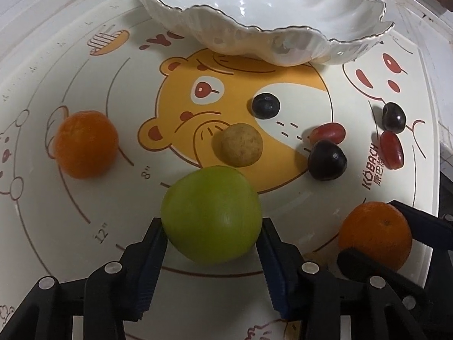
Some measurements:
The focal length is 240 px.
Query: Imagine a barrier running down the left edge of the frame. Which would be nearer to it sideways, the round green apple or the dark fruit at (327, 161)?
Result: The round green apple.
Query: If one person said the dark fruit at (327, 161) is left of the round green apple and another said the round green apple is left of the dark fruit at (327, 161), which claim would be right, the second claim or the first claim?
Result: The second claim.
